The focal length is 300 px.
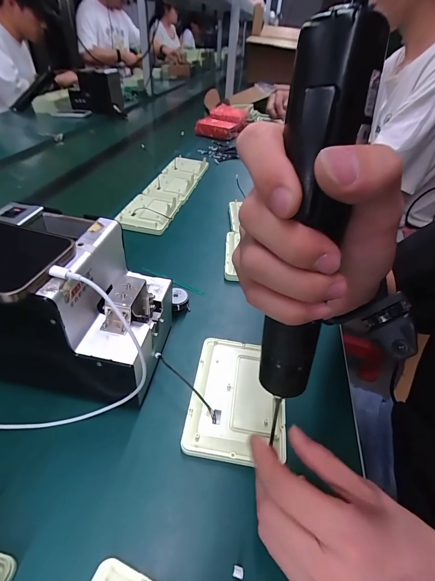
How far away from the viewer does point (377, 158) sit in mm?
120

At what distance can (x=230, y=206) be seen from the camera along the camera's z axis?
66.2 cm

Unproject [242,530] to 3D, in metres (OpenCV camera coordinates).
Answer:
(0.021, 0.197, 0.248)

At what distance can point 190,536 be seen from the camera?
0.244 metres

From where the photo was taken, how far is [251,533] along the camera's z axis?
0.807ft

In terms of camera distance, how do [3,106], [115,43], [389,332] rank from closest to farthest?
1. [389,332]
2. [3,106]
3. [115,43]

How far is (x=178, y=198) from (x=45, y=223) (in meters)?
0.375

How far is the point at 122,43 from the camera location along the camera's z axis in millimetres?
2044

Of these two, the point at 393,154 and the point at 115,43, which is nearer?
the point at 393,154

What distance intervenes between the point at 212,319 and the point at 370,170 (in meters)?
0.322

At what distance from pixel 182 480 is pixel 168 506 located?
2.3 centimetres

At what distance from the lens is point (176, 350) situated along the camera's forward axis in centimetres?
38.0

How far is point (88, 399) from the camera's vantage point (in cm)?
30.9

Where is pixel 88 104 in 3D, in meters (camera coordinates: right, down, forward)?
(-0.525, -0.760, 1.215)

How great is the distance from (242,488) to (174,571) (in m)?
0.077

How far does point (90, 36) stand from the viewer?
1912 millimetres

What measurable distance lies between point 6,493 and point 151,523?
123 mm

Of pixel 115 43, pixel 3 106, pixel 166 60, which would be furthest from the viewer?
pixel 166 60

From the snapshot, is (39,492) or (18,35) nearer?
(39,492)

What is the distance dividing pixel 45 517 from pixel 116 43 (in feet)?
8.586

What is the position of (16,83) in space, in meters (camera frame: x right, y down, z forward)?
(-0.823, -0.850, 1.227)

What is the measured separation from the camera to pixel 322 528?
0.172 meters

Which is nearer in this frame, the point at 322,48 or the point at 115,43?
the point at 322,48
